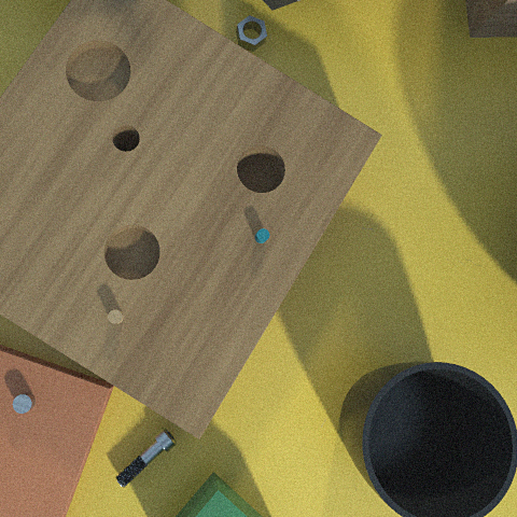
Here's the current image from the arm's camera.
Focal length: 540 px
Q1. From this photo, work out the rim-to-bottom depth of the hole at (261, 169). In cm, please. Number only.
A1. 1.6

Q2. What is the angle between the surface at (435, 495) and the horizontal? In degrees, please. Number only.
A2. 83

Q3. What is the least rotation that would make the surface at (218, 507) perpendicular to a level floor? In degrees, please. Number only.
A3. 90

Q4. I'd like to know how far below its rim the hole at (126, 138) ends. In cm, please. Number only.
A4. 2.0

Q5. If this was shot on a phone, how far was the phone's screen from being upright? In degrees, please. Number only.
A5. 79

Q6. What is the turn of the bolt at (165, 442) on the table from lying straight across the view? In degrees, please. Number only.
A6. 43

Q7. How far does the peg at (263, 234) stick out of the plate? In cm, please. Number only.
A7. 0.6

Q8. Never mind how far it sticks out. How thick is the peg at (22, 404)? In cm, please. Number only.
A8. 0.7

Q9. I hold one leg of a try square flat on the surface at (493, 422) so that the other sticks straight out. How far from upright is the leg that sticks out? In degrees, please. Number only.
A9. 87

